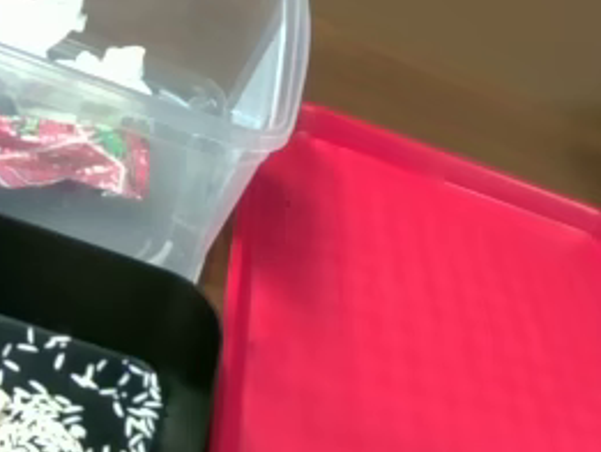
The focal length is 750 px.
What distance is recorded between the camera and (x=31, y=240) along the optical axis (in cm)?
26.8

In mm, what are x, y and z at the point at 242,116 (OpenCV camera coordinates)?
(-28, -54, 369)

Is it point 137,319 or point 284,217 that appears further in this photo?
point 284,217

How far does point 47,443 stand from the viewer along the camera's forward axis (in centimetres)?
25.7

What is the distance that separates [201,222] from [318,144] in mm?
200

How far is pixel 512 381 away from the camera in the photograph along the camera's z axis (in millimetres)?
374

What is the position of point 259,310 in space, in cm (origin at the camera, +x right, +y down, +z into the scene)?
(-1.8, 3.7, 34.1)

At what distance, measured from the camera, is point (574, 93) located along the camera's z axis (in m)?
0.645

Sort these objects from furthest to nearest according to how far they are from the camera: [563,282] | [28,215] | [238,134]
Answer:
[563,282]
[28,215]
[238,134]

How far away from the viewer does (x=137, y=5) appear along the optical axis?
40.0cm

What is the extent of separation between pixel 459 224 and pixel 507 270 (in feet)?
0.133

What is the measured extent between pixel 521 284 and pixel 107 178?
0.269 meters

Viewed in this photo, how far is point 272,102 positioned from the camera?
293 millimetres

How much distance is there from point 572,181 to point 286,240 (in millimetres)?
296

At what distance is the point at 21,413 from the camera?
26.1 cm

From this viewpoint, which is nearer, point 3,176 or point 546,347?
point 3,176

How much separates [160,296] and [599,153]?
48.8cm

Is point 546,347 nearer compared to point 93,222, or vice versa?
point 93,222

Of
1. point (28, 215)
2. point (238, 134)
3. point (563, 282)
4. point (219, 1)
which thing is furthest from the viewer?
point (563, 282)

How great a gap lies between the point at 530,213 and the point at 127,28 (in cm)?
28.8

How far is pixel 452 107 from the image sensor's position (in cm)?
58.9

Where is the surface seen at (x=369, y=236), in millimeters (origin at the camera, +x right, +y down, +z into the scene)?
(39, 5, 416)

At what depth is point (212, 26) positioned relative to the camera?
405 mm
